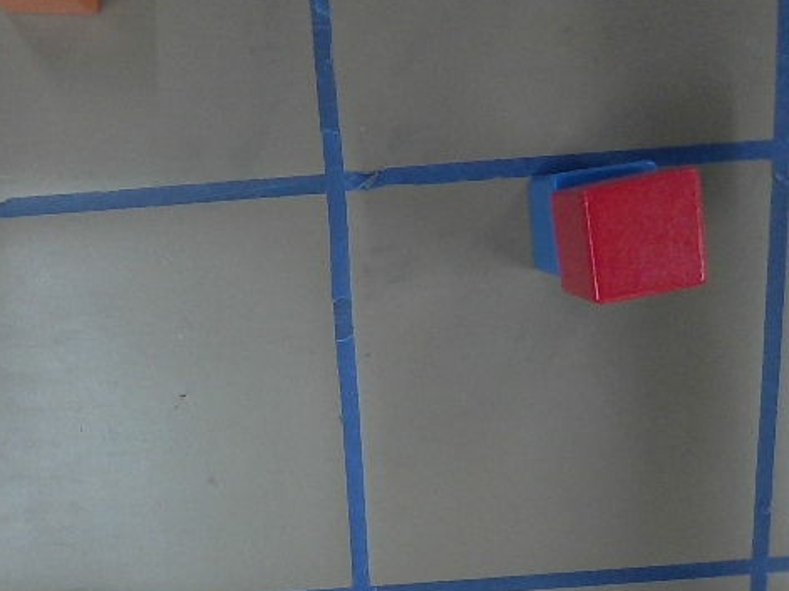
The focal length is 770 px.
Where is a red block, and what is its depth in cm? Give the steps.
Location: (629, 231)
Endpoints: (558, 248), (702, 226)
Span in the image = sqrt((702 - 558)^2 + (248 - 226)^2) = 146 px
Real span ≈ 6.4 cm
Distance from the camera = focal length * real span / span in the image = 770 * 6.4 / 146 = 33.8 cm
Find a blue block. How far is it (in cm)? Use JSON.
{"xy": [540, 195], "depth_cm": 39.2}
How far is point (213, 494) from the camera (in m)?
0.452
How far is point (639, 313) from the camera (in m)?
0.430
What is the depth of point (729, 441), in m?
0.447
